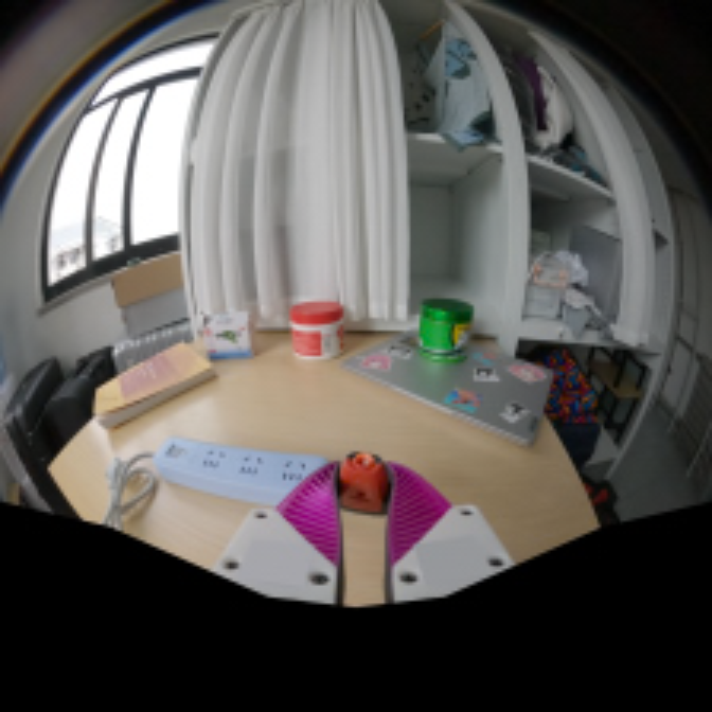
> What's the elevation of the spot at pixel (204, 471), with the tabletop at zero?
3.0 centimetres
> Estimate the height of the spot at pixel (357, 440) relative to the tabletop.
0.0 centimetres
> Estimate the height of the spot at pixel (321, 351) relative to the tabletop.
1.9 centimetres
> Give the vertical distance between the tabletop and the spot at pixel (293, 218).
25.9 centimetres
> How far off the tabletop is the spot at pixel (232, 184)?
35.4 centimetres
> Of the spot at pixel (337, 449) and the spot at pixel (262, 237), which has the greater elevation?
the spot at pixel (262, 237)
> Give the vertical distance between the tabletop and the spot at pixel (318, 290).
10.1 centimetres
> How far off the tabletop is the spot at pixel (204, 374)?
1.6 centimetres
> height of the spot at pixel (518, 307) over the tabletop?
7.6 centimetres
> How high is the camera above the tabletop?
21.4 centimetres
